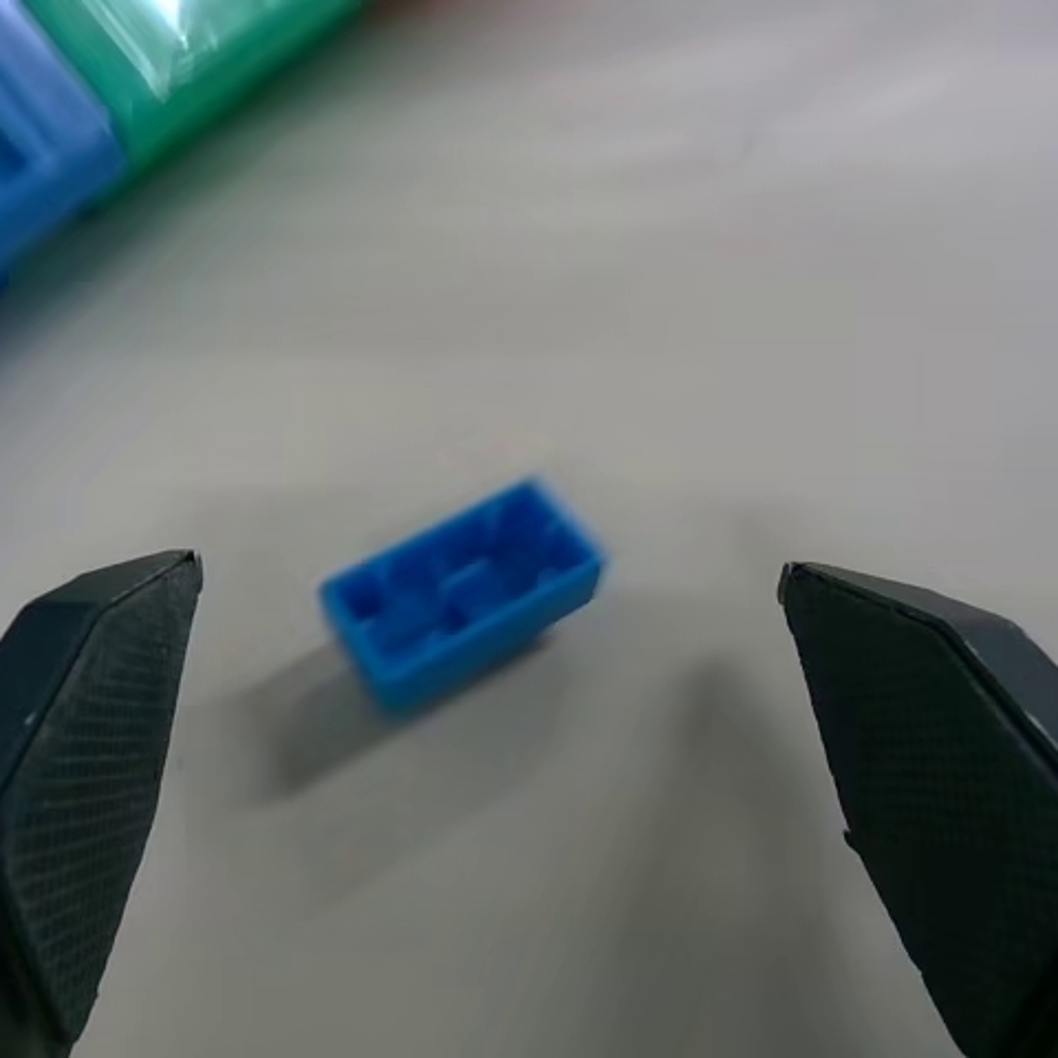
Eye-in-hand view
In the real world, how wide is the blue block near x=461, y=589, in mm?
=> Around 20 mm, I'd say.
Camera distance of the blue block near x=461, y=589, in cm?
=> The blue block near x=461, y=589 sits about 11.2 cm away.
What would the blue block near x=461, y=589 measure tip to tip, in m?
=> I'd put the blue block near x=461, y=589 at 0.033 m.
